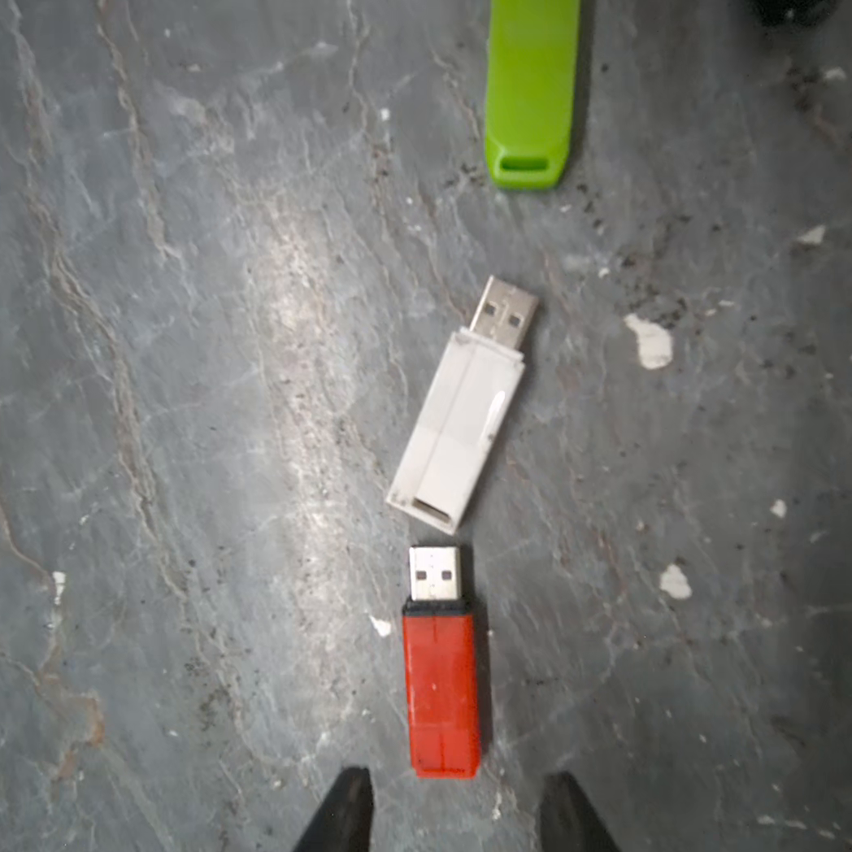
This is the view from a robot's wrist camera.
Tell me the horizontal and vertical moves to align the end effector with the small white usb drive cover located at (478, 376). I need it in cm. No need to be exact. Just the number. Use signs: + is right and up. +0, +5
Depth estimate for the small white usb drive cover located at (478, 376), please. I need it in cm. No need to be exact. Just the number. 12
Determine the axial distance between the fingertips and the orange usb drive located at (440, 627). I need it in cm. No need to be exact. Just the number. 4
